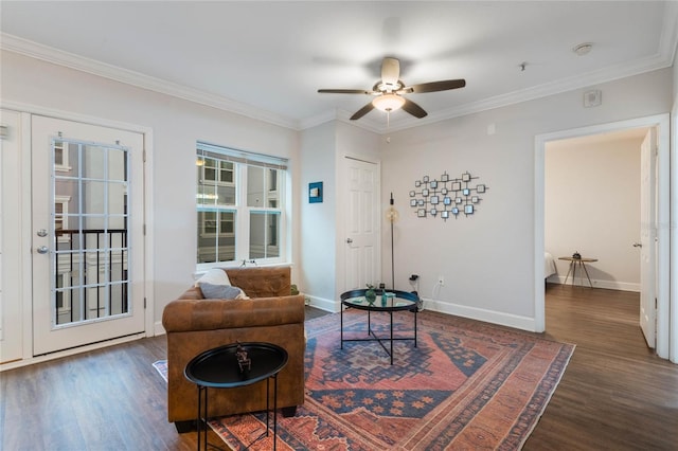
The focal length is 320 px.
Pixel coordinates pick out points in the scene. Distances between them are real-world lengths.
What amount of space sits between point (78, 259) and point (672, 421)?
4676 millimetres

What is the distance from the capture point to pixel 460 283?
4.22 m

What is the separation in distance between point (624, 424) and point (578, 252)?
202 inches

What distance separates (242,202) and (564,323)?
169 inches

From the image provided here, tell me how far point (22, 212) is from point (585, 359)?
5.02m

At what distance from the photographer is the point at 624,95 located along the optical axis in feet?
10.3

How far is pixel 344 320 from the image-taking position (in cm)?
400

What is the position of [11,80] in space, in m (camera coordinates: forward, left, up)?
(2.69, 2.73, 1.21)

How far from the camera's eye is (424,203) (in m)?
4.57

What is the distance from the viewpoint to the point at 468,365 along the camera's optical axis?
8.91 ft

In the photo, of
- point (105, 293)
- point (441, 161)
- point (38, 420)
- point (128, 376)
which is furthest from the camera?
point (441, 161)

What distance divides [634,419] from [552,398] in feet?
1.37

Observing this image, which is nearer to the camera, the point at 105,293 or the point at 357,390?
the point at 357,390

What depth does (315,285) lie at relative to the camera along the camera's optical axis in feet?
15.3

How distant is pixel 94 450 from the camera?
67.7 inches

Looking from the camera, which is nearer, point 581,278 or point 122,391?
point 122,391

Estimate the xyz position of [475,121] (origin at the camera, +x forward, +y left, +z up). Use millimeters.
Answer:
(4090, -1726, 1323)

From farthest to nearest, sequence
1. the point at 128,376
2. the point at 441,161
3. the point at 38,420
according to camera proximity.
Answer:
the point at 441,161 → the point at 128,376 → the point at 38,420

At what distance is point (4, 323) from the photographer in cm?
267

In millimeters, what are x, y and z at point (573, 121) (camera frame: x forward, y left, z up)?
(3391, -2466, 1097)

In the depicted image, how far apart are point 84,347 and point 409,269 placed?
3.87m

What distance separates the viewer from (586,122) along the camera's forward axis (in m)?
3.31
